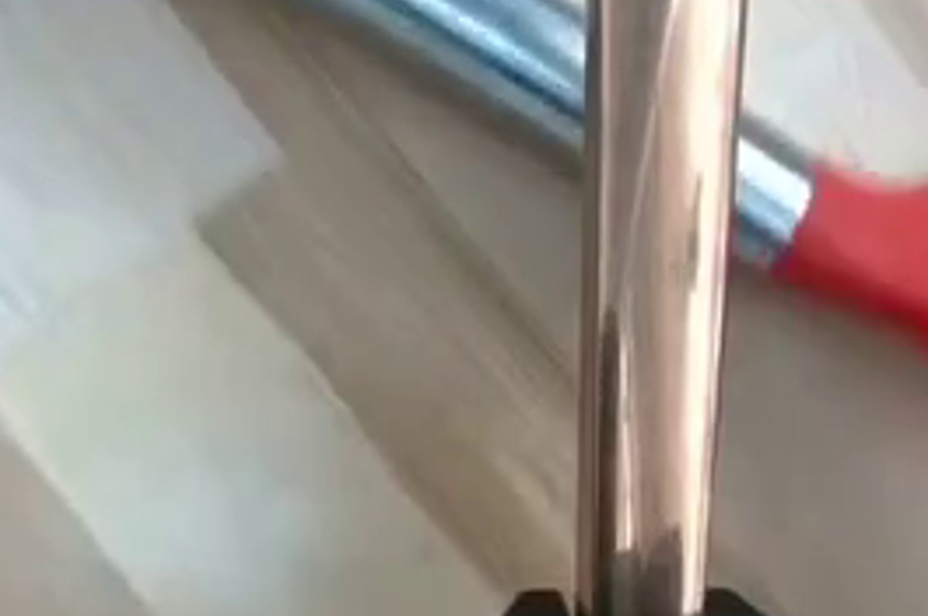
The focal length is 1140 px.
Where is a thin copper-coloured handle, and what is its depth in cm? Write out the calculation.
Pixel: (656, 222)
Edges: (583, 333), (720, 336)
Apparent span = sqrt((720 - 583)^2 + (336 - 333)^2) = 137 px
Actual span ≈ 1.1 cm
Distance from the camera = focal length * actual span / apparent span = 1140 * 1.1 / 137 = 9.2 cm
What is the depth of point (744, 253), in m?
0.13
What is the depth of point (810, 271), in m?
0.13
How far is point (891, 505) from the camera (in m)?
0.14
